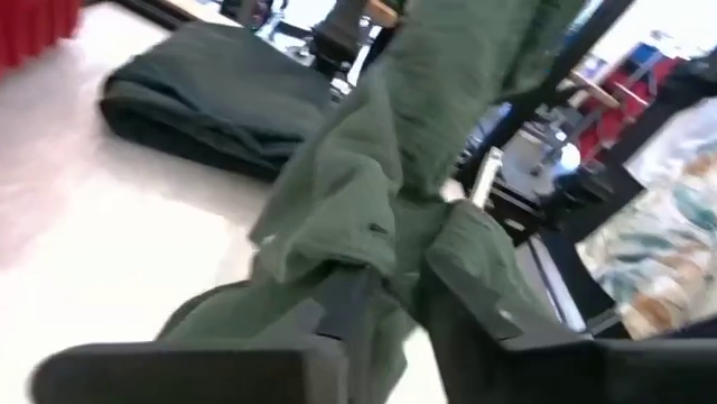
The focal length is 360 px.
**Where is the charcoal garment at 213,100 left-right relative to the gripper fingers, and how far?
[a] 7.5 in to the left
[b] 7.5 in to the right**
a

